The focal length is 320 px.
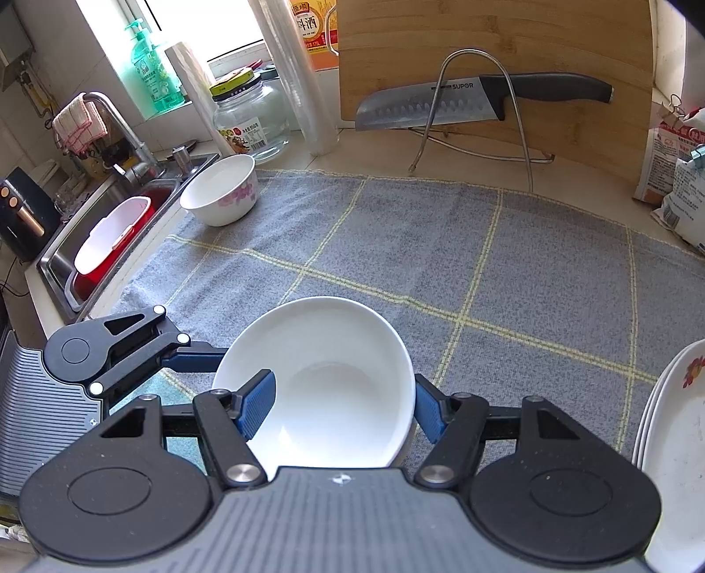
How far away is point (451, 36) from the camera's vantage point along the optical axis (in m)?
0.233

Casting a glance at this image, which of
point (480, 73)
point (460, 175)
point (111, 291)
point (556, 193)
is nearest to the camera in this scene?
point (480, 73)

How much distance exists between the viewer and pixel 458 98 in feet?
0.873

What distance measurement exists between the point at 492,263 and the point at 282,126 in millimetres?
386

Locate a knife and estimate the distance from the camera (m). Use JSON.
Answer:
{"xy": [441, 106], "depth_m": 0.284}

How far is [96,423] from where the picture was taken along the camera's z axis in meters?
0.113

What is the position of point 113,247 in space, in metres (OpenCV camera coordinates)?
(-0.394, -0.093, 0.463)

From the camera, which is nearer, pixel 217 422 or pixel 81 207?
pixel 217 422

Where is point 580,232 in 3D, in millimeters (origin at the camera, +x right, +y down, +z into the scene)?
(226, -65, 245)

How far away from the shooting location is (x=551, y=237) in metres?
0.253

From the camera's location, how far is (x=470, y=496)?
0.049m

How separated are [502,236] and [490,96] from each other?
13.8cm

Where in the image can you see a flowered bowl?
(220, 194)

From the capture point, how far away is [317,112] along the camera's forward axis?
1.274 feet

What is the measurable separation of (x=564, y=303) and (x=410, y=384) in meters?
0.178

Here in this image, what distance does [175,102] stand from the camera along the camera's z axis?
61.5 cm

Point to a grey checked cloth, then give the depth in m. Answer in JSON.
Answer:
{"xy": [485, 247], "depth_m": 0.267}

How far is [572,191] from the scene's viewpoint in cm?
27.5

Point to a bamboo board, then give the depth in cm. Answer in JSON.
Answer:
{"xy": [507, 44], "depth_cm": 20.7}

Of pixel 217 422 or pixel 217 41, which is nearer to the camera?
pixel 217 422

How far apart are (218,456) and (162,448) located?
0.014 metres
